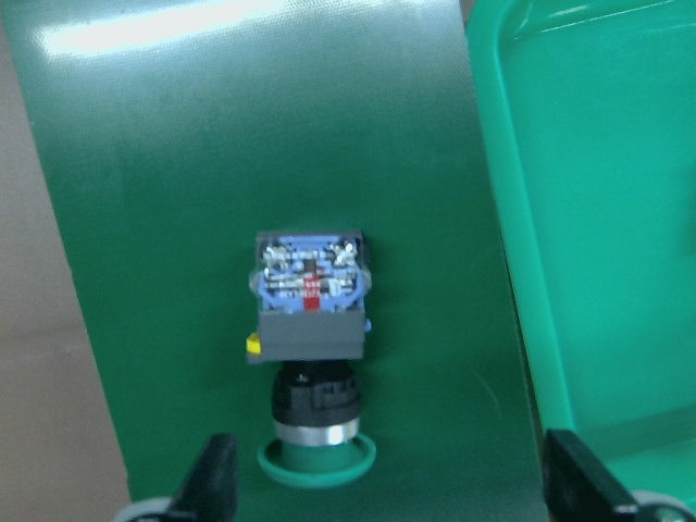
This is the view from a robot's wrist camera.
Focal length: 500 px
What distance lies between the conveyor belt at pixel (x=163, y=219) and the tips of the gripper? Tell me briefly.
Around 10 centimetres to the conveyor belt at pixel (x=163, y=219).

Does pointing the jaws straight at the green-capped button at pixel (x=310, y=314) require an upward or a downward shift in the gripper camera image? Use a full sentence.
Shift up, then it points at the green-capped button at pixel (x=310, y=314).

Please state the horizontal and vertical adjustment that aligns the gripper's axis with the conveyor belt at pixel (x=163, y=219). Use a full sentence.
Move the gripper 7 centimetres to the left and 7 centimetres up.

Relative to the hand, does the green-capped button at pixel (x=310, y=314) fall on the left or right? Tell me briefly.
For the green-capped button at pixel (x=310, y=314), it's left.

